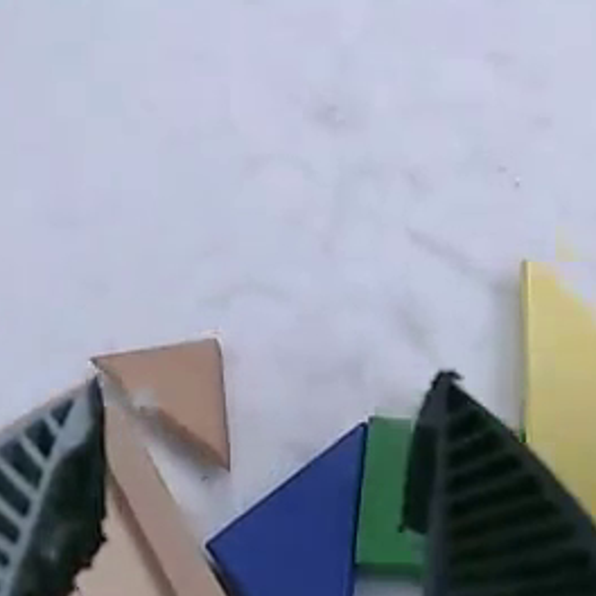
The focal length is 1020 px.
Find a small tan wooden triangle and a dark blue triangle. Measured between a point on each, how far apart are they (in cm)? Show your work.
Small tan wooden triangle: at (174, 382), depth ≈ 27.7 cm
Dark blue triangle: at (285, 554), depth ≈ 24.1 cm
Difference across the image ≈ 4.3 cm
Depth difference = 27.7 - 24.1 = 3.6 cm
Straight-line distance = √(difference across the image² + depth difference²) = √(4.3² + 3.6²) = 5.6 cm
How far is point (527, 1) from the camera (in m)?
0.318
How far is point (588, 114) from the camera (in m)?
0.288
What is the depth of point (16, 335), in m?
0.302
